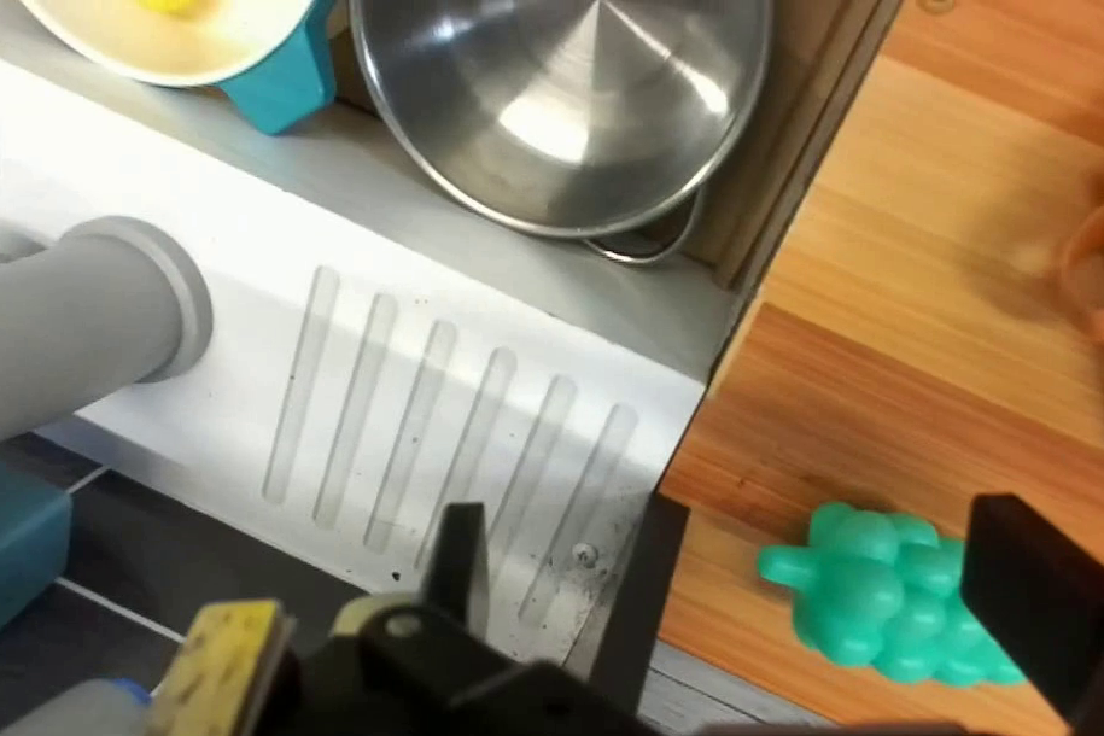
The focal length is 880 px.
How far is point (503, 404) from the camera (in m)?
0.253
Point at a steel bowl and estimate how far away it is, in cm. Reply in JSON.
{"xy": [566, 104], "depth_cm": 28.5}
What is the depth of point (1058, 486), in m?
0.222
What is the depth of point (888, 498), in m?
0.235
